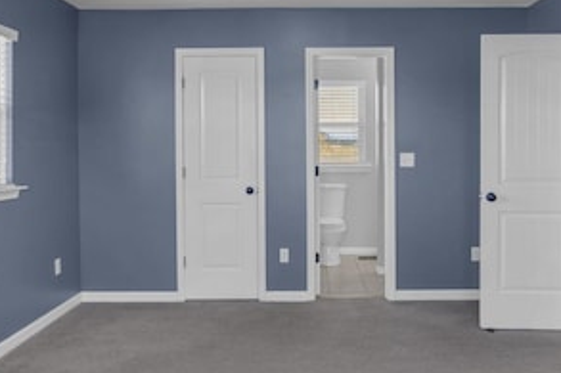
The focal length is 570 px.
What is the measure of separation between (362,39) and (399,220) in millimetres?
1535

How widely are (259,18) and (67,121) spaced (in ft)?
5.73

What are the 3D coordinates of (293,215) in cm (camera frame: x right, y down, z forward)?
(12, 22, 478)

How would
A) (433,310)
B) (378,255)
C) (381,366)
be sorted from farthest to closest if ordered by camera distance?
(378,255) > (433,310) > (381,366)

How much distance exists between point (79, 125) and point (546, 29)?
3.79 metres

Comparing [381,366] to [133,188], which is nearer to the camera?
[381,366]

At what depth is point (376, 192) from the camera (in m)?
6.65

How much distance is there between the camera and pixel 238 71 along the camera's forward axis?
15.5ft

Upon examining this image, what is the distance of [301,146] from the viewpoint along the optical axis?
186 inches

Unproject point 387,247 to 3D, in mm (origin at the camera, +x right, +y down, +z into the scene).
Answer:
(899, 495, 4768)

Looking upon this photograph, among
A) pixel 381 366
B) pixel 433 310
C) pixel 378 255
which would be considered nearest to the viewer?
pixel 381 366

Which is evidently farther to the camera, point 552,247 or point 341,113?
point 341,113

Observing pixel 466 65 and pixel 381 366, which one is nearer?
pixel 381 366

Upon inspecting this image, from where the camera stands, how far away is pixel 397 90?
467cm

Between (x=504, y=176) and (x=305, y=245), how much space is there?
1.72 m

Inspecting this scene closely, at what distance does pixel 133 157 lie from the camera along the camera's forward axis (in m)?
4.81

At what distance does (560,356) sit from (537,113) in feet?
5.10

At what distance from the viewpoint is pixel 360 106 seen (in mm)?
6685

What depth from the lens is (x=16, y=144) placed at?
389 centimetres

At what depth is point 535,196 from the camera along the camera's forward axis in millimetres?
3841

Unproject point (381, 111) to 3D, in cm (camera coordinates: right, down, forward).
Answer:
(92, -68, 508)

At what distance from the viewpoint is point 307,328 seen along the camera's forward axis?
13.5 ft

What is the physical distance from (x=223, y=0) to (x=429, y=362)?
3.00 m
